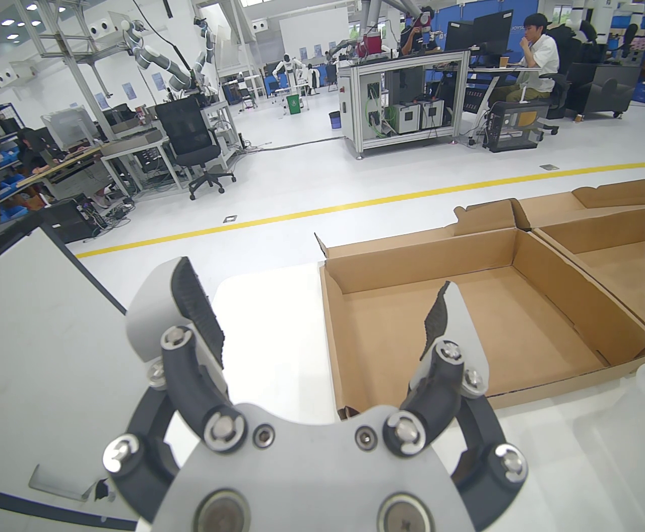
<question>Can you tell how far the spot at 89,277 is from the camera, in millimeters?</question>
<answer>It's 471 mm away.</answer>
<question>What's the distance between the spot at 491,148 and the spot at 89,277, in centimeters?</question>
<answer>Best guess: 342.8 cm.</answer>
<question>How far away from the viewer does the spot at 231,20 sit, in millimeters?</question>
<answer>I'd say 4480 mm.</answer>
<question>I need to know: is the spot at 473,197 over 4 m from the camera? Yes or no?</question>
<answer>No.</answer>
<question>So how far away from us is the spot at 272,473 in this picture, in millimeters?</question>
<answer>Roughly 52 mm.</answer>
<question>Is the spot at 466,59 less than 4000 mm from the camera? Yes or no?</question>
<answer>Yes.</answer>
